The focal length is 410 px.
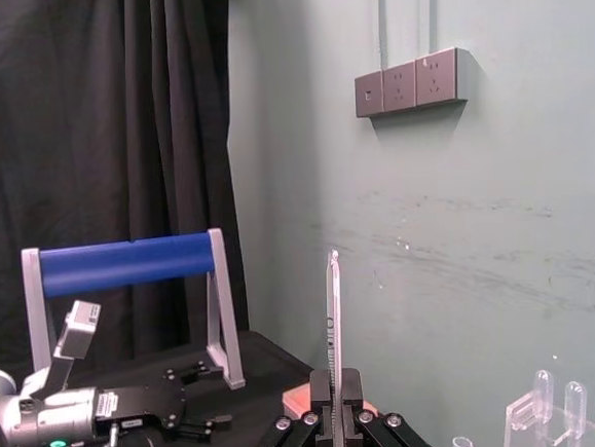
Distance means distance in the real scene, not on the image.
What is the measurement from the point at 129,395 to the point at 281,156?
2.996 ft

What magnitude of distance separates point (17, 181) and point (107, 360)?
57.7cm

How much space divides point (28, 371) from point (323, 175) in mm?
1065

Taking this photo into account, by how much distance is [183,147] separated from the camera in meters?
1.017

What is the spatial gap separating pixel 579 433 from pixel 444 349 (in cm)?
56.3

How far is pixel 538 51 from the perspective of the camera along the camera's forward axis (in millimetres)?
610

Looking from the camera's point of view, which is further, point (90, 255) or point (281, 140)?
point (281, 140)

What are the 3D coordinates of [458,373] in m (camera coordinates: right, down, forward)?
(0.331, 0.308, 0.807)

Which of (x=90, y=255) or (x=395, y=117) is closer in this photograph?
(x=90, y=255)

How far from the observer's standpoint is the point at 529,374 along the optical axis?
68.1cm

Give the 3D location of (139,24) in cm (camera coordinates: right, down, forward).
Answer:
(-42.6, -53.8, 111.3)

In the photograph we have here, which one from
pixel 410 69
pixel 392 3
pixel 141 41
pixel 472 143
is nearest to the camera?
pixel 472 143

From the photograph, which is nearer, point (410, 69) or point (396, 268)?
point (410, 69)

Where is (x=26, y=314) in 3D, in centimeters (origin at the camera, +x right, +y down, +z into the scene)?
(-80.7, 27.3, 121.2)

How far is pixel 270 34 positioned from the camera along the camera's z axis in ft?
4.059

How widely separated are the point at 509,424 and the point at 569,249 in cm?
40.2

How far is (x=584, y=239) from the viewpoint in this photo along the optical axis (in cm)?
58.7

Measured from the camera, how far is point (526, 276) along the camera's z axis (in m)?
0.667

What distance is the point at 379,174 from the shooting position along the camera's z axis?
92.9cm

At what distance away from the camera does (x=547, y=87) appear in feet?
1.989

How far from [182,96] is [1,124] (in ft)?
1.858

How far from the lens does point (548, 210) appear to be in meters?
0.625

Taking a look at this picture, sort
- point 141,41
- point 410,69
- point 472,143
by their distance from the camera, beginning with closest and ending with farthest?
1. point 472,143
2. point 410,69
3. point 141,41
